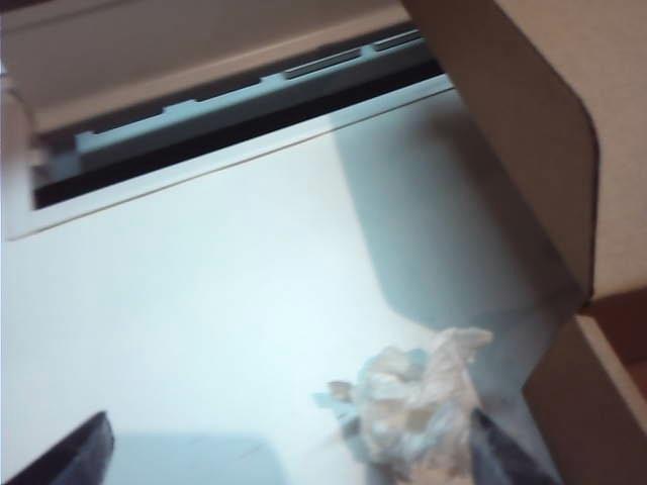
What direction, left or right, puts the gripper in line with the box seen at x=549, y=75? Looks like right.
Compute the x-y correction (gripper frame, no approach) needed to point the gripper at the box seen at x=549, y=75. It's 6.0 centimetres to the right and 6.1 centimetres up.
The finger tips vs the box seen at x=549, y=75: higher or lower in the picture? In the picture, the finger tips appear lower than the box seen at x=549, y=75.
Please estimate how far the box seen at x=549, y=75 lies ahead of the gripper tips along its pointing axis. The box seen at x=549, y=75 is 5.0 centimetres ahead.
